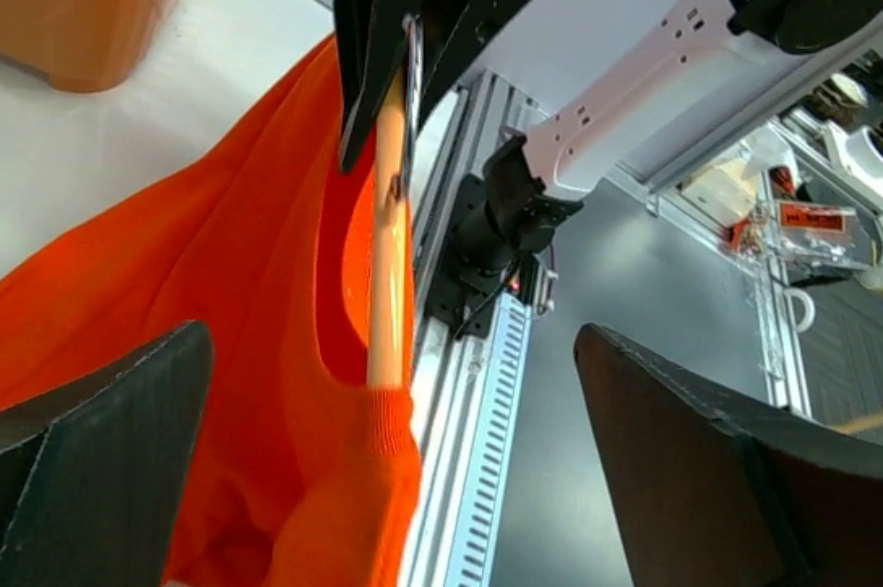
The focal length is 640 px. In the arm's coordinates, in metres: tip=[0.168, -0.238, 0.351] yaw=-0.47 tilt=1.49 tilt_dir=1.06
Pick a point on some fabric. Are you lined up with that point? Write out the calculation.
Fabric: pixel (318, 521)
Going straight down, the gripper lands at: (147, 562)
Error right in the picture ≈ 0.016 m
Error up in the picture ≈ -0.021 m (as if seen from straight overhead; perspective puts the point's pixel above the landing spot)
Picture right, in the arm's axes = (cos(yaw), sin(yaw)) = (cos(-0.47), sin(-0.47)) = (0.892, -0.453)
Picture up, in the arm's axes = (-sin(yaw), cos(yaw)) = (0.453, 0.892)
Move = error right × picture right + error up × picture up = 0.016 × (0.892, -0.453) + (-0.021) × (0.453, 0.892) = (0.005, -0.026) m
Goal = tip + move = (0.168, -0.238) + (0.005, -0.026) = (0.173, -0.264) m
Distance to move = √(0.005² + (-0.026)²) = 0.026 m
Lined up (within 0.02 m)? 0.026 ≥ 0.02, so no
